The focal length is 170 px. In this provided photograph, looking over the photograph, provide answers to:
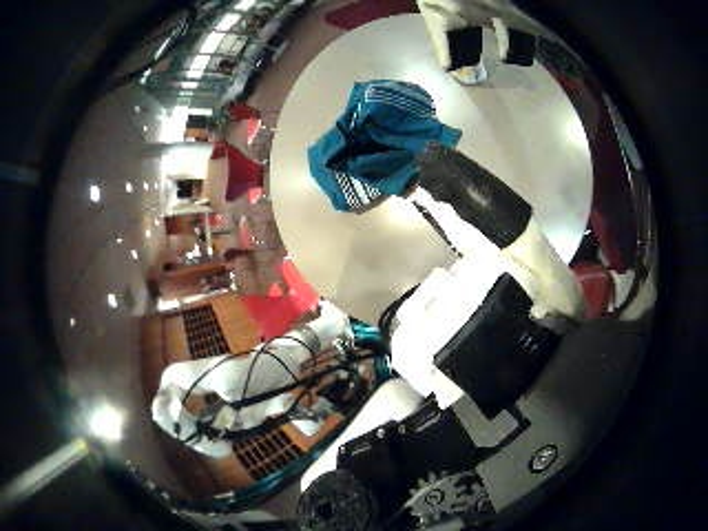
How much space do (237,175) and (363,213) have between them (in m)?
1.37

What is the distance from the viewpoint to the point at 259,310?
1.10m

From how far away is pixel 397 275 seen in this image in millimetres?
345

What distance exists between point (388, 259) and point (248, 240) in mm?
2098

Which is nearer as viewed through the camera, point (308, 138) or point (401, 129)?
point (401, 129)

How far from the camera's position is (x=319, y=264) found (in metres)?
0.50

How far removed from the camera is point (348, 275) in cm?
43.4

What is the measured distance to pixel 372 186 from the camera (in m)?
0.31

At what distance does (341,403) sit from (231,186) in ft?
5.14

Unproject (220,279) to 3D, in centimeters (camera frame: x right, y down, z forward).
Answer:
(-346.9, 50.7, 374.3)

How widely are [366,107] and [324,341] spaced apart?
592mm

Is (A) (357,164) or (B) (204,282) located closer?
(A) (357,164)

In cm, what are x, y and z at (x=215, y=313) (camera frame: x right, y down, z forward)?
(-317.3, 122.7, 316.8)

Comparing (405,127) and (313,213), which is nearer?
(405,127)

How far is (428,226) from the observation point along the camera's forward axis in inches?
11.28

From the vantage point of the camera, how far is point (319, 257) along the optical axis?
0.50 metres

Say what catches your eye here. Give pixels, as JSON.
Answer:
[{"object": "spray bottle", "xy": [474, 36]}, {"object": "round white table", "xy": [554, 155]}]

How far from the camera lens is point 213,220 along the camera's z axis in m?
2.95
